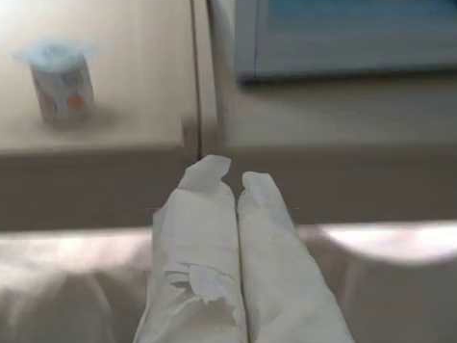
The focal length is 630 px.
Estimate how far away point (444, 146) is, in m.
0.556
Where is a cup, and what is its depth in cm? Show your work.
Pixel: (61, 82)
Opposite edges: (49, 41), (82, 118)
Span in the image = √((82 − 49)² + (118 − 41)²) = 84 px
Real span ≈ 7.5 cm
Distance from the camera = focal length × real span ÷ span in the image = 630 × 7.5 ÷ 84 = 56.2 cm
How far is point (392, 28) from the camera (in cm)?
60.9
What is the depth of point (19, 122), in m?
0.597
